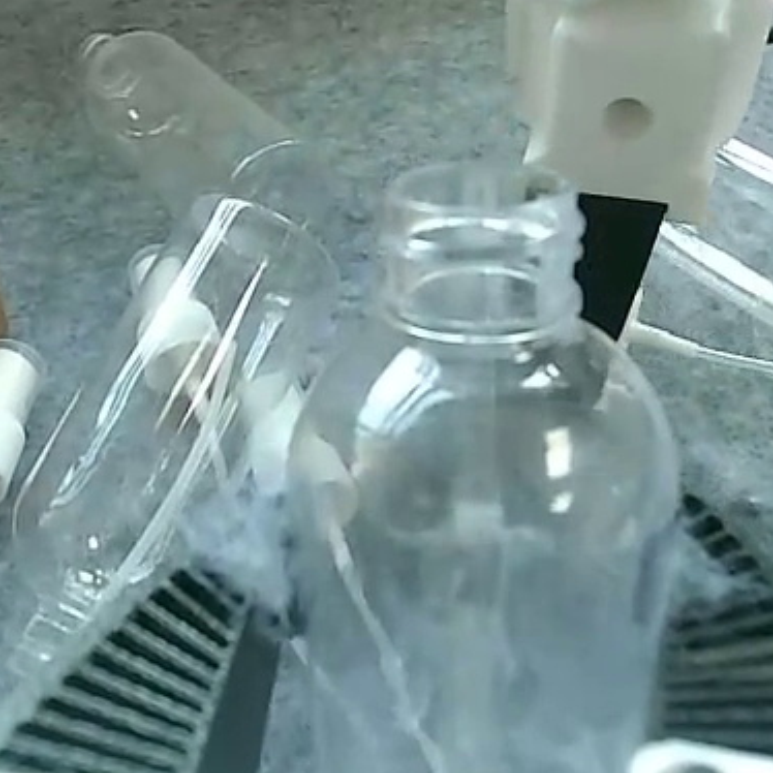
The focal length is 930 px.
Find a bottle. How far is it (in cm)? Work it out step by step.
Position in the image: (482, 573)
Opposite edges: (294, 517), (674, 517)
Span in the image = 674 - 294 = 380 px
Actual span ≈ 4.7 cm
Distance from the camera = focal length * actual span / span in the image = 930 * 4.7 / 380 = 11.5 cm
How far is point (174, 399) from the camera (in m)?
0.248
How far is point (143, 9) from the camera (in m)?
0.389
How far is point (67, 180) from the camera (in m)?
0.315
